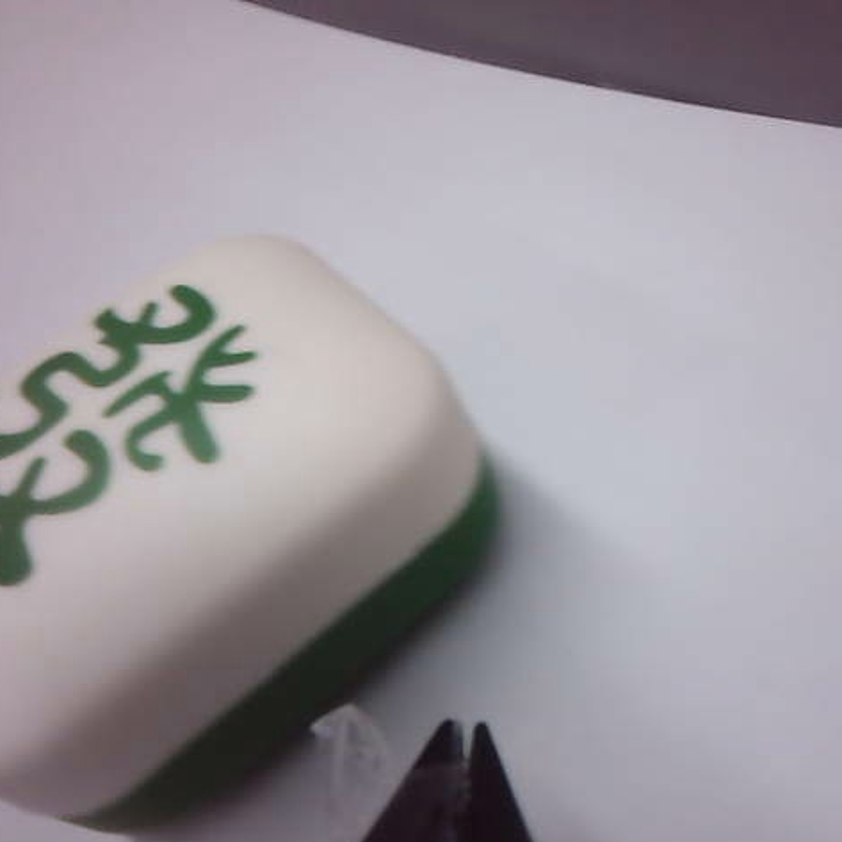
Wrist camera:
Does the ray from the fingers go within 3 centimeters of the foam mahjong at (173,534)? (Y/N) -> N
